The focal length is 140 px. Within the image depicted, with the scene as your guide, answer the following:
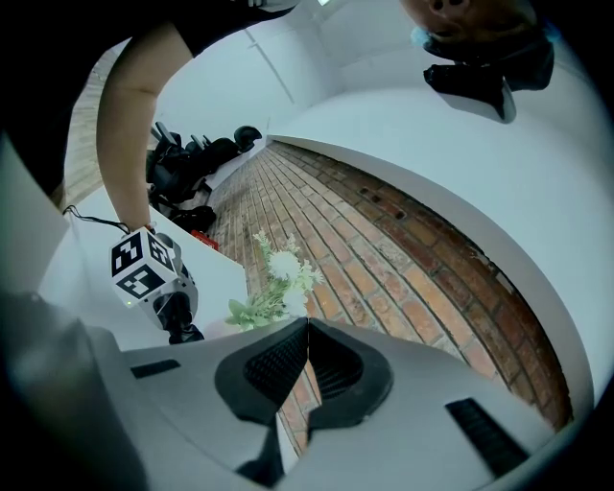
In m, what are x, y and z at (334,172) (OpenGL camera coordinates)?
(0.132, 0.390, -0.705)

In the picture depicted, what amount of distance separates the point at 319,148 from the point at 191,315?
0.93 m

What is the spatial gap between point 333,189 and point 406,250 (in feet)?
1.37

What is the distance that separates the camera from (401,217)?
41.3cm

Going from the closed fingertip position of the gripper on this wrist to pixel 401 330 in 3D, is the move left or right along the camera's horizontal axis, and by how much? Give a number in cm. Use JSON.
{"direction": "right", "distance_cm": 21.9}

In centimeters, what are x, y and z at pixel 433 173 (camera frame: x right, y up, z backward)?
(31.4, 18.6, -27.8)

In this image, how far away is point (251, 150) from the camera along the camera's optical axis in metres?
2.01

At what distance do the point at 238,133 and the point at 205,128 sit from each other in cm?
163.1

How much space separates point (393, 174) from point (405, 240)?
20.9 centimetres

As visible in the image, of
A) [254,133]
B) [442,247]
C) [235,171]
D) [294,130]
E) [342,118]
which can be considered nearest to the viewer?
[442,247]

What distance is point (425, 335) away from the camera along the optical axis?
24.3 cm

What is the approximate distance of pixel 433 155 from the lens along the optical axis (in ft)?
0.99

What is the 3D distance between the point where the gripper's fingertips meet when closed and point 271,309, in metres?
0.21

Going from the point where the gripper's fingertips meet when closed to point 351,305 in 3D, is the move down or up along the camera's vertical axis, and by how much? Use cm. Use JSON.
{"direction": "down", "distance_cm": 10.1}

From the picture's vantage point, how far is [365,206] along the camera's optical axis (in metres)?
0.50

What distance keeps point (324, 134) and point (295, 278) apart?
2.783ft

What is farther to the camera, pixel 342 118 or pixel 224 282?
pixel 342 118

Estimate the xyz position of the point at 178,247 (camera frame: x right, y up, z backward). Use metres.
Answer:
(-0.233, -0.002, -0.210)

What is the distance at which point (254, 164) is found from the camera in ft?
5.27

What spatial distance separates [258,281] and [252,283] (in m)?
0.03

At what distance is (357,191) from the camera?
1.831 ft

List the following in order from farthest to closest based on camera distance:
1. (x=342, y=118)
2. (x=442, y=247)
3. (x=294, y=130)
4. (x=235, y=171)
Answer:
(x=235, y=171), (x=294, y=130), (x=342, y=118), (x=442, y=247)

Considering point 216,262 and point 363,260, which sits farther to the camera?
point 216,262

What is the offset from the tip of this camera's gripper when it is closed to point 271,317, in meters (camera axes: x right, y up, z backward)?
(-0.074, -0.104, -0.189)

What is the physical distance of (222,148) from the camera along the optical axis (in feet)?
2.57

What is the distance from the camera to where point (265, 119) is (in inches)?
71.08

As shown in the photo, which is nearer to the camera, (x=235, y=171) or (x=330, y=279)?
(x=330, y=279)
